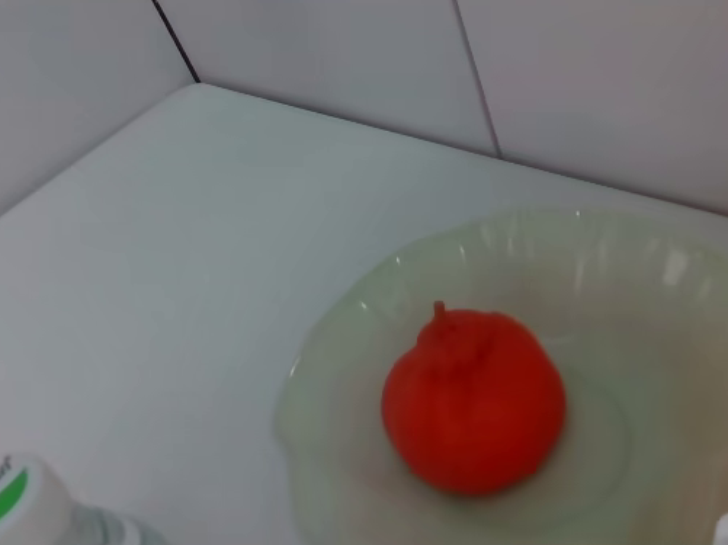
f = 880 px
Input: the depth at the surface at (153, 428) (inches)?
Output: 20.5 inches from the camera.
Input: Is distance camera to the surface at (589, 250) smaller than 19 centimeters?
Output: no
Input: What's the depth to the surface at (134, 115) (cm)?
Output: Maybe 86.0 centimeters.
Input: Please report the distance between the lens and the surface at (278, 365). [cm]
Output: Somewhere near 52.4 centimeters.
